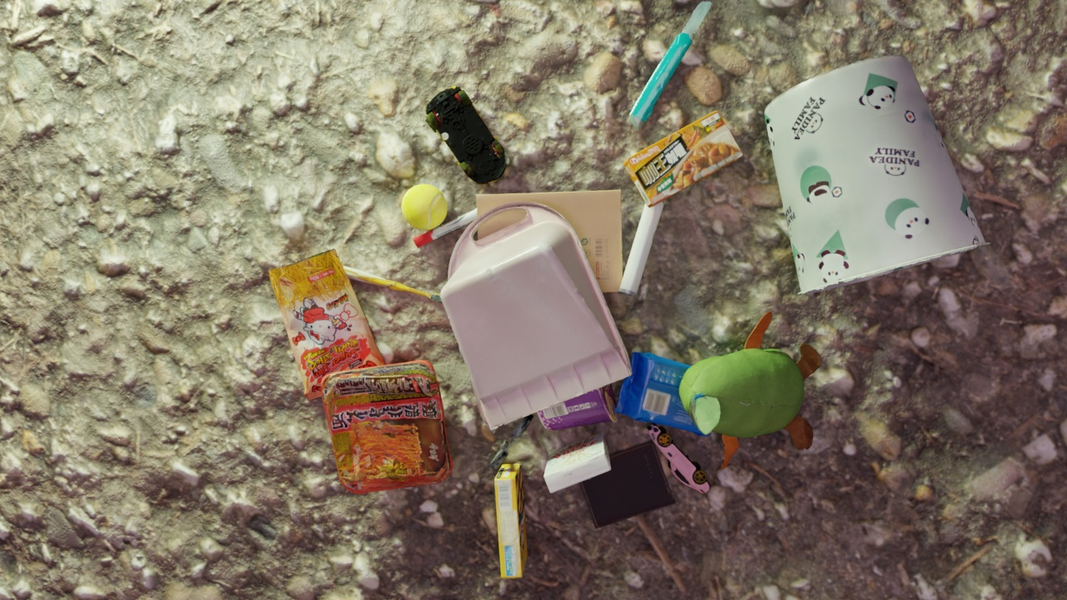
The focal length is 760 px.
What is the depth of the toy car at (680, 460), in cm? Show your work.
Edges: (646, 427), (708, 492)
True span ≈ 12.6 cm
Apparent span = sqrt((708 - 646)^2 + (492 - 427)^2) = 90 px
Distance from the camera = focal length * true span / apparent span = 760 * 12.6 / 90 = 106.4 cm
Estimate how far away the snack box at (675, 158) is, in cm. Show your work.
Edges: (635, 184), (731, 132)
True span ≈ 15.3 cm
Apparent span = sqrt((731 - 635)^2 + (184 - 132)^2) = 109 px
Distance from the camera = focal length * true span / apparent span = 760 * 15.3 / 109 = 106.7 cm
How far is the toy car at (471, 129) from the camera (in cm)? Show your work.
Edges: (437, 93), (497, 180)
True span ≈ 15.1 cm
Apparent span = sqrt((497 - 437)^2 + (180 - 93)^2) = 106 px
Distance from the camera = focal length * true span / apparent span = 760 * 15.1 / 106 = 108.3 cm
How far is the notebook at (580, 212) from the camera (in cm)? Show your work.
Edges: (477, 233), (621, 233)
True span ≈ 20.8 cm
Apparent span = 621 - 477 = 144 px
Distance from the camera = focal length * true span / apparent span = 760 * 20.8 / 144 = 109.8 cm
